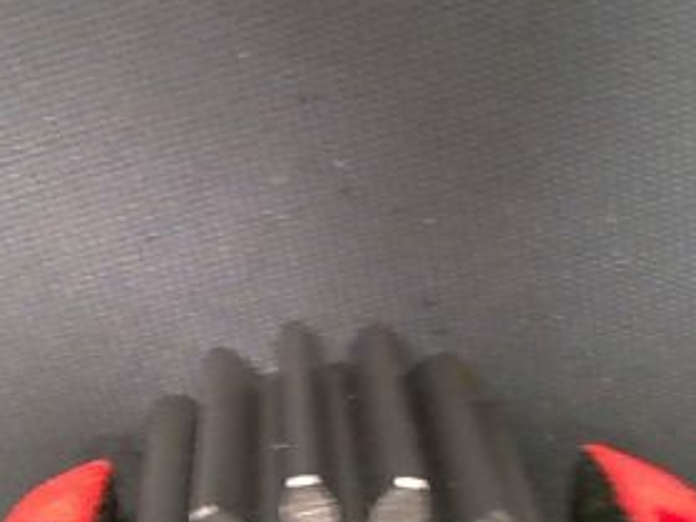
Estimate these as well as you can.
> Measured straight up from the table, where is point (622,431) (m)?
It's 0.00 m up.
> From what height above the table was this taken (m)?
The camera is at 0.08 m.
